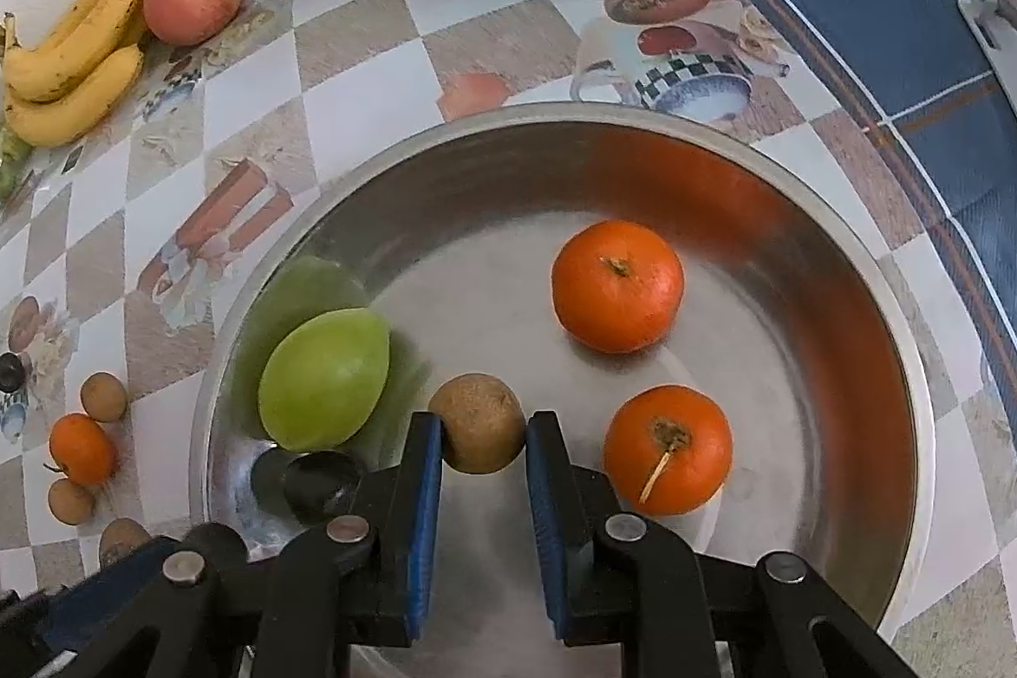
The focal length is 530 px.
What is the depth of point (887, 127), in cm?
16.5
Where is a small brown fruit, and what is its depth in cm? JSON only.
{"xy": [478, 422], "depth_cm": 12.3}
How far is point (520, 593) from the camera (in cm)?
15.3
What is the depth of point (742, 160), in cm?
14.5
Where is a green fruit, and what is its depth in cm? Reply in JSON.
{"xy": [324, 379], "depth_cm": 16.1}
